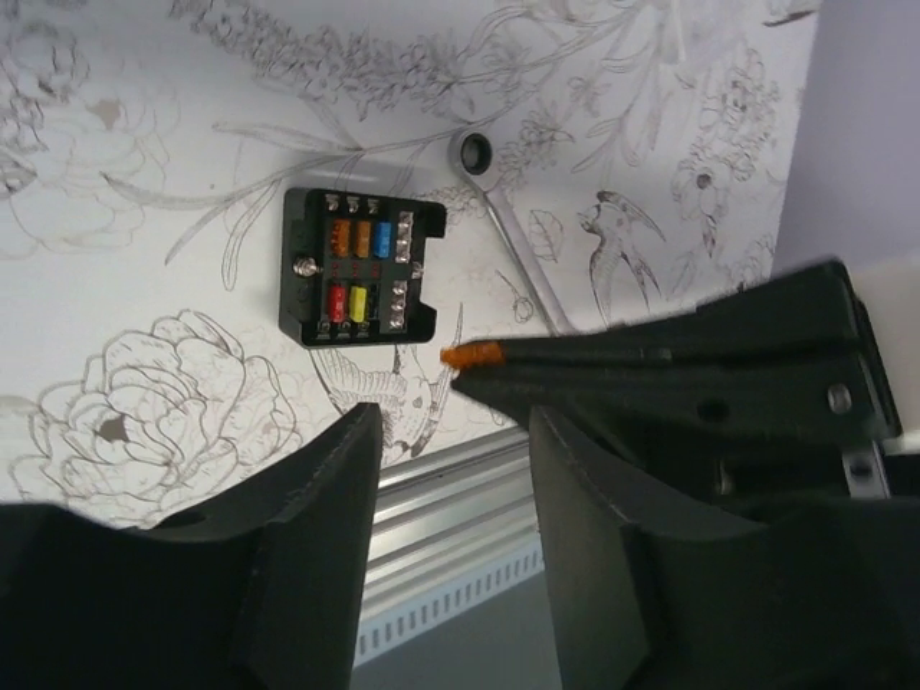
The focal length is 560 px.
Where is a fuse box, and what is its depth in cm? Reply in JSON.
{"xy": [361, 268], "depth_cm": 32.1}
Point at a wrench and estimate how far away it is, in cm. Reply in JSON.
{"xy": [512, 243], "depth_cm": 40.7}
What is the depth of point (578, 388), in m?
0.18
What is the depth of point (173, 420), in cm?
30.5
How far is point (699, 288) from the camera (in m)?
0.58
